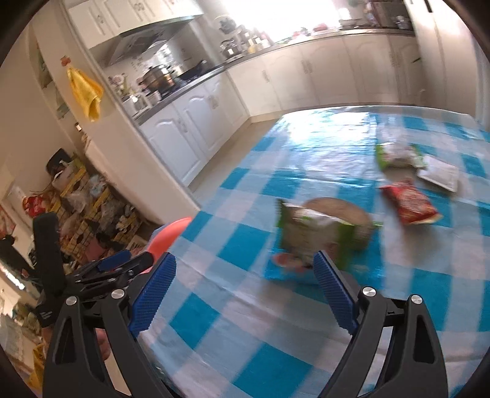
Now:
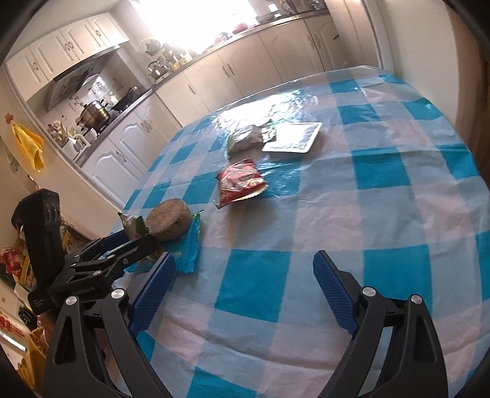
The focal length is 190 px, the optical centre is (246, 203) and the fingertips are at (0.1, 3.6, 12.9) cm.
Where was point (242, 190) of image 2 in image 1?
[423, 214]
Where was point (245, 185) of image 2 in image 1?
[424, 210]
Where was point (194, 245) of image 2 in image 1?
[377, 260]
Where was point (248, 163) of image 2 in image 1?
[412, 185]
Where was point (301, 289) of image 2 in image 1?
[457, 306]
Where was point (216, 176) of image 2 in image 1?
[382, 188]
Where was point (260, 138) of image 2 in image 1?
[412, 161]
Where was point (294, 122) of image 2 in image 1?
[435, 157]
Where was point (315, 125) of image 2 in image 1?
[452, 167]
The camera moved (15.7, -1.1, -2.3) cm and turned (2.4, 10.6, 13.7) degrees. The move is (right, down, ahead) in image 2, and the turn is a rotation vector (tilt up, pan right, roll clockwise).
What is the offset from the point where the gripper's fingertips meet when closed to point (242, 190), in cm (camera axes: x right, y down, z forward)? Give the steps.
Match in image 1: (423, 214)
Lens distortion: too large to triangulate
Depth by eye ~ 18.5 cm
Right of the camera = (x - centre x) * depth / focal length = (242 - 246) * 18.5 / 190 = -0.4 cm
Down from the camera = (y - centre y) * depth / focal length = (190 - 203) * 18.5 / 190 = -1.3 cm
Offset = (right, down, depth) - fingertips = (-0.4, -1.3, 18.5) - (0.1, 3.6, 12.9) = (-0.5, -4.9, 5.6) cm
Between the fingers? no
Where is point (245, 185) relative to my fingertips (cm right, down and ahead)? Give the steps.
Match in image 1: (424, 210)
Lens distortion: too large to triangulate
Depth by eye ~ 18.7 cm
Right of the camera = (x - centre x) * depth / focal length = (245 - 246) * 18.7 / 190 = -0.1 cm
Down from the camera = (y - centre y) * depth / focal length = (185 - 203) * 18.7 / 190 = -1.8 cm
Offset = (right, down, depth) - fingertips = (-0.1, -1.8, 18.7) - (0.1, 3.6, 12.9) = (-0.2, -5.4, 5.8) cm
Between the fingers? no
